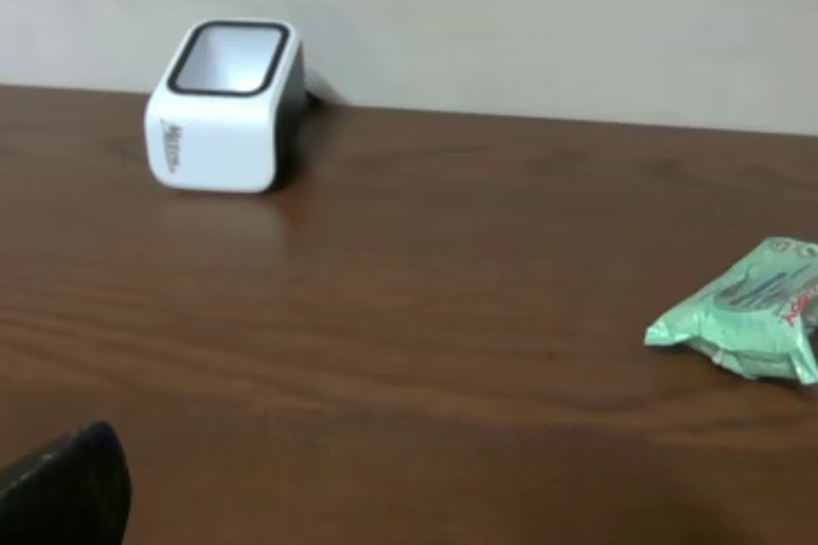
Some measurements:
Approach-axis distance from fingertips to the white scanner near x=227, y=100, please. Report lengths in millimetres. 377 mm.
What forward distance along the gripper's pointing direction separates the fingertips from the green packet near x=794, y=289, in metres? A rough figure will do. 0.23 m.
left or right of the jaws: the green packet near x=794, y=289 Right.
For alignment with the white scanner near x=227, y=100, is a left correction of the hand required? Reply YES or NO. YES.
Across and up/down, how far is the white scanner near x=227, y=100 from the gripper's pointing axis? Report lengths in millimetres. Left: 159 mm and down: 55 mm.
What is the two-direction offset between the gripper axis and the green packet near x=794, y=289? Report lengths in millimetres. Right: 158 mm and down: 109 mm.
